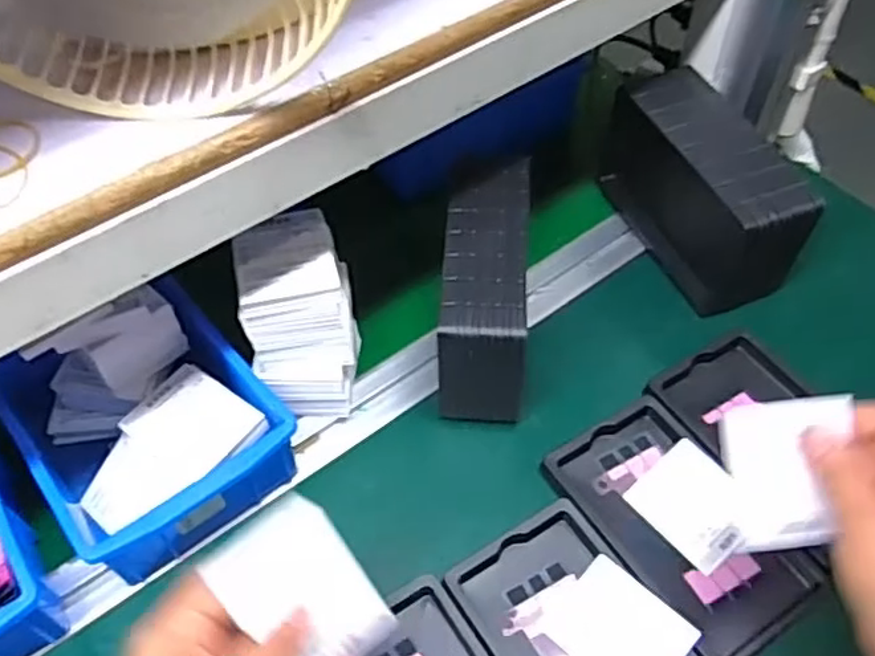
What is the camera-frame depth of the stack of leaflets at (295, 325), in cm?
50.4
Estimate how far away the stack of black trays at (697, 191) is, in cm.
58.9
